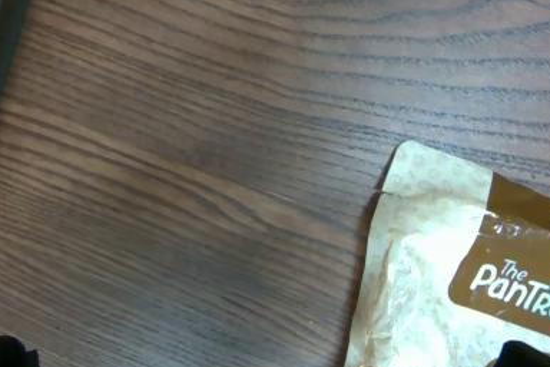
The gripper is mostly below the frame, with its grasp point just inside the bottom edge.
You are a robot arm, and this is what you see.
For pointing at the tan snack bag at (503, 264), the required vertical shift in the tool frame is down.
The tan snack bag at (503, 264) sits 16cm from the gripper's fingertips.
